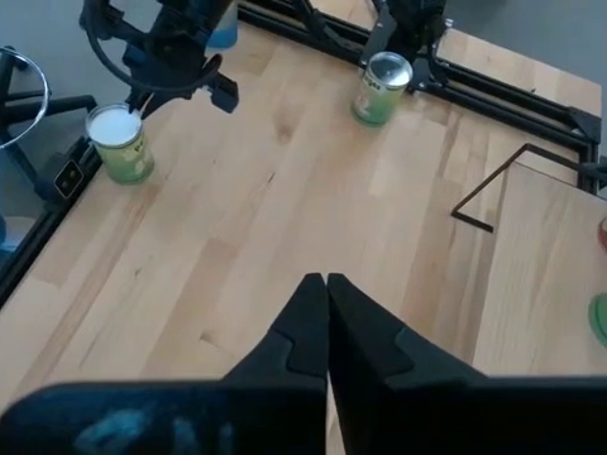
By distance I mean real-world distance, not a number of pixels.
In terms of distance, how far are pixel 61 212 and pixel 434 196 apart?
0.55 meters

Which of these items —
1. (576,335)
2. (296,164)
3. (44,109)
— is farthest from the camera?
(44,109)

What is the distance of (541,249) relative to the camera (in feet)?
1.55

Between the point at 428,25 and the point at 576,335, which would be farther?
the point at 428,25

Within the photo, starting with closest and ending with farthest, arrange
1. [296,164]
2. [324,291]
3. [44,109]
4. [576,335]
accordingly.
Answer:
[324,291], [576,335], [296,164], [44,109]

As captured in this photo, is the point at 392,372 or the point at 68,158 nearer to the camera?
the point at 392,372

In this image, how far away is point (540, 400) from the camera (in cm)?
3.4

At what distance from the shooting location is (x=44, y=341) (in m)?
0.47

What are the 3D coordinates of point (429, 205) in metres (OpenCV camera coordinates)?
(0.196, -0.035, 0.650)

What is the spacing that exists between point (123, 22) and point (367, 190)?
39.7 centimetres

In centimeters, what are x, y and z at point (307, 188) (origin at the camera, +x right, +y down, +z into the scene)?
(0.6, -5.9, 62.3)

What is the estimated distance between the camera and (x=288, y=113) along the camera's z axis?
675 mm

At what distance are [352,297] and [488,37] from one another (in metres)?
2.53

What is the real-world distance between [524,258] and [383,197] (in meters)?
0.23

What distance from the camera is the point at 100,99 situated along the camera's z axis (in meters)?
1.58

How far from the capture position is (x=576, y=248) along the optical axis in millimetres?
482

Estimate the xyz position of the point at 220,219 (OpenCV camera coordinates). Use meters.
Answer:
(-0.118, -0.012, 0.578)

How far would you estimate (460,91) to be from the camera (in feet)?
2.44

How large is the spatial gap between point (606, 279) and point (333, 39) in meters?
0.55

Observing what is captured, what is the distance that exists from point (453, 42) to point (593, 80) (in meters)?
1.94

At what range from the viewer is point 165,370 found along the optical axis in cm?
48.6

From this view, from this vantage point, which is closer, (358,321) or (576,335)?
(358,321)

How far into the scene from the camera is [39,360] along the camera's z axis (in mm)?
465
